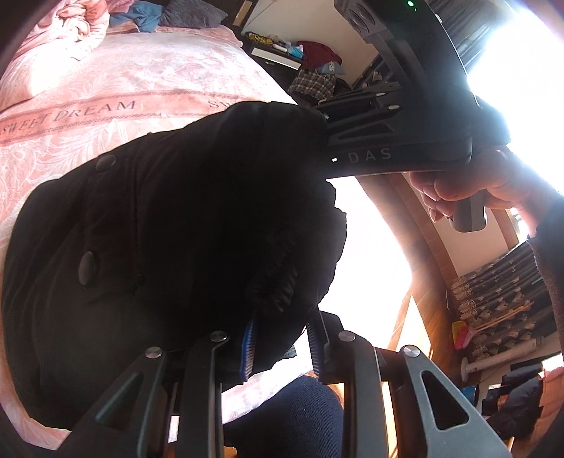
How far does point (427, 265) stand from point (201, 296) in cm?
199.0

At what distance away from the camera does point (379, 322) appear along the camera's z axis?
338mm

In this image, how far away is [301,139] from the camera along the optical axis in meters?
0.093

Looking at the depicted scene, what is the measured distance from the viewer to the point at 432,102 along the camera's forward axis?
0.065 m

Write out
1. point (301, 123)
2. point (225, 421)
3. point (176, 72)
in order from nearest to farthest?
point (301, 123) → point (225, 421) → point (176, 72)

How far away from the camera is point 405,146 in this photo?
2.84 inches

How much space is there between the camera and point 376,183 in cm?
180.7

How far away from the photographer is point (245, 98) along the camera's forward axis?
504 mm

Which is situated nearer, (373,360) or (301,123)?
(373,360)

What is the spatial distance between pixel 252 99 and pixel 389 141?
590mm

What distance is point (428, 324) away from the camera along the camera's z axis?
1.216m

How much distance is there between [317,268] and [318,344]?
0.123 ft

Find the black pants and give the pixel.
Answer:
(169,229)

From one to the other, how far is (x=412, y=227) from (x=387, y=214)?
38.9 centimetres

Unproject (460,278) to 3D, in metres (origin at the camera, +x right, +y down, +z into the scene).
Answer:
(1.596, 0.350, 1.427)

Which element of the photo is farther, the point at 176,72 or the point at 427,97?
the point at 176,72

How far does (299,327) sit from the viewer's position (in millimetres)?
104

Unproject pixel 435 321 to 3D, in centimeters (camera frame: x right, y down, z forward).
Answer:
(118.6, 63.7, 127.2)
